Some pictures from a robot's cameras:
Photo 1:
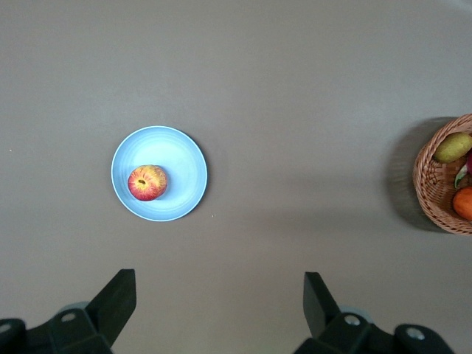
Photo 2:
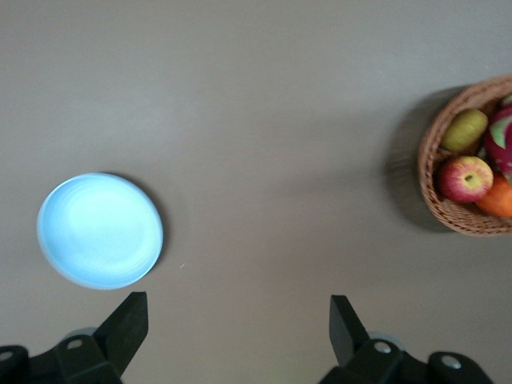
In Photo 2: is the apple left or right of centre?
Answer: Right.
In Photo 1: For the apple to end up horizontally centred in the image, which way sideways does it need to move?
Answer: Right.
